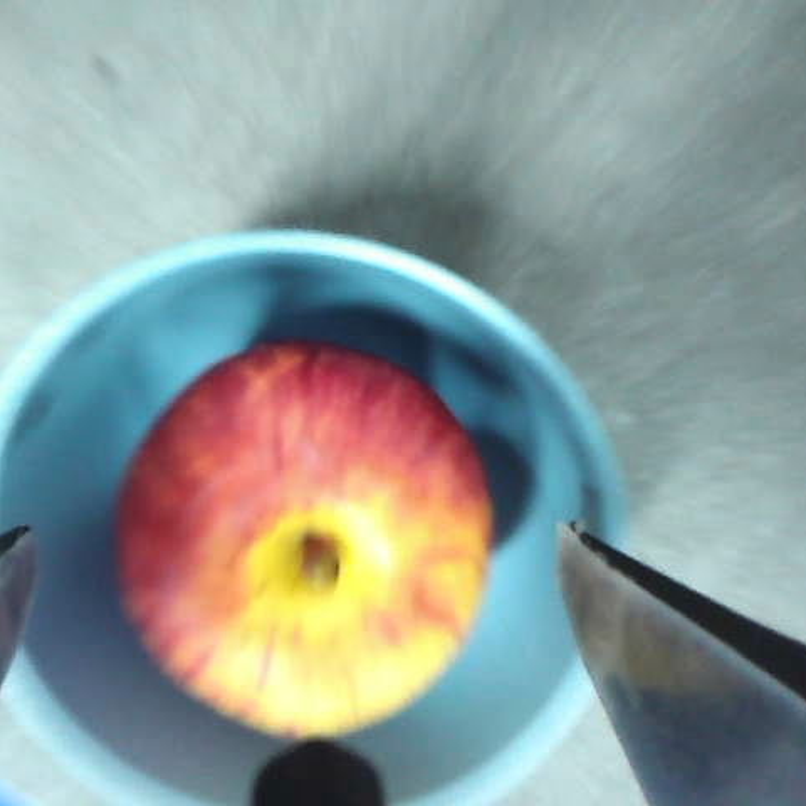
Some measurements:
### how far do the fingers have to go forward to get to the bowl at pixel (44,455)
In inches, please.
Estimated 0.9 inches.

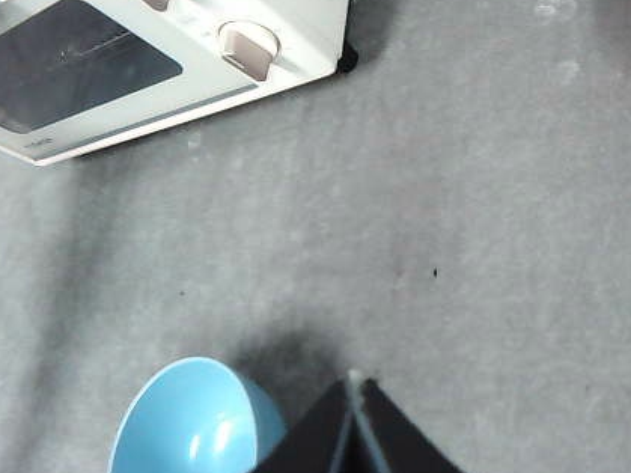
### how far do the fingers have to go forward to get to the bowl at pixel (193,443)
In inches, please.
Estimated 9.8 inches.

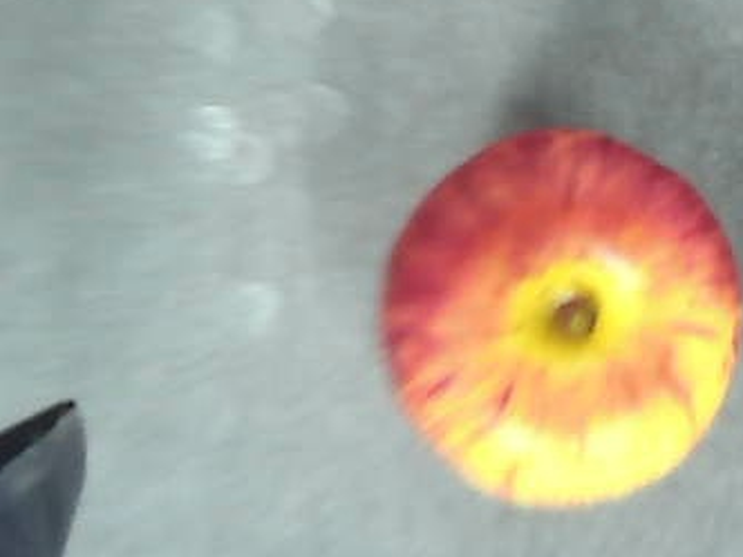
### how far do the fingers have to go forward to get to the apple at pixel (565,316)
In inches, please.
Estimated 2.1 inches.

